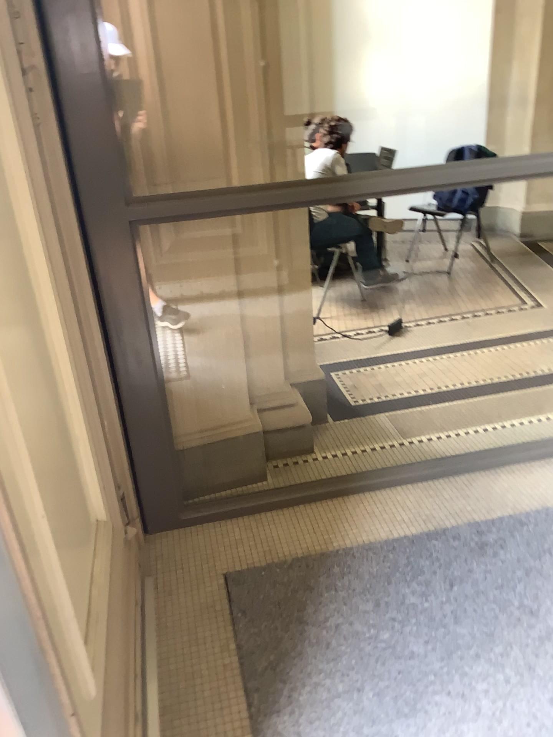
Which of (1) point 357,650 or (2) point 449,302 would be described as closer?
(1) point 357,650

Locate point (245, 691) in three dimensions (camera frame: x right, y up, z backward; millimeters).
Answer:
(-87, -861, -1619)

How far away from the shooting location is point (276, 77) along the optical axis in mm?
2240

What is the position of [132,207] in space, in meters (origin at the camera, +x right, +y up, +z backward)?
(-0.42, 0.46, -1.76)

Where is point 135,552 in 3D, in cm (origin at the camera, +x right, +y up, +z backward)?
(-47, -61, -200)

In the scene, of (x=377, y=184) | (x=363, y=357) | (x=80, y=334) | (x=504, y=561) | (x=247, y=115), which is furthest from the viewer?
(x=363, y=357)

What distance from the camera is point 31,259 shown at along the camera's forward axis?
3.80ft

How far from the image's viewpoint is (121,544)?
1729mm

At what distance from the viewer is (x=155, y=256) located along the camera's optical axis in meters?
2.02

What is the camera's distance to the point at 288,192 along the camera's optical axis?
1.88m

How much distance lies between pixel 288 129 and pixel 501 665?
76.4 inches

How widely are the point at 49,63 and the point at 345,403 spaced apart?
6.27 ft

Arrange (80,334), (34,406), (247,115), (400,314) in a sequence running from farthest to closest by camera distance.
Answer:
(400,314) → (247,115) → (80,334) → (34,406)

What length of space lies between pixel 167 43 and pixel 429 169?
0.88 m

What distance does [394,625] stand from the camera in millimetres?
1780

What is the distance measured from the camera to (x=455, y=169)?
1.97m

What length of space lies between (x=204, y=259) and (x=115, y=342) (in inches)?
17.6

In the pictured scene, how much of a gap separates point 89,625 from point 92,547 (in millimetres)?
194

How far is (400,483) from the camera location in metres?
2.39

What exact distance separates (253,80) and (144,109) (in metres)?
0.48

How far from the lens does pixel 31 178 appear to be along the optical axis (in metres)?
1.24

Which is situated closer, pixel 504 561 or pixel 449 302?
pixel 504 561
